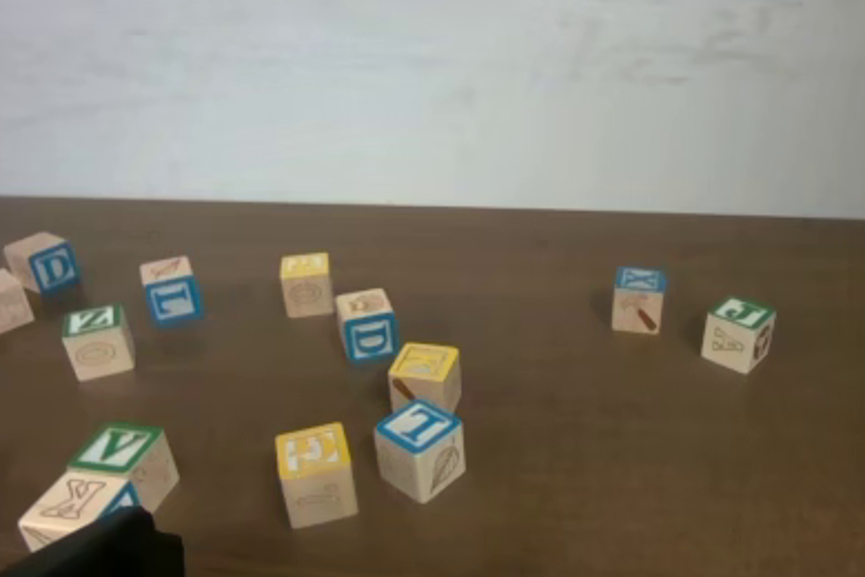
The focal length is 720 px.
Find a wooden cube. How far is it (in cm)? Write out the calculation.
Pixel: (313, 458)
Opposite edges: (307, 428), (325, 522)
Size in pixels = sqrt((325 - 307)^2 + (522 - 428)^2) = 96 px
True size: about 4.3 cm
Distance from the camera = focal length * true size / size in pixels = 720 * 4.3 / 96 = 32.2 cm
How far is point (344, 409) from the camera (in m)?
0.398
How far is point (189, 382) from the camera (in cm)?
41.9
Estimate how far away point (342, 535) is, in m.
0.319
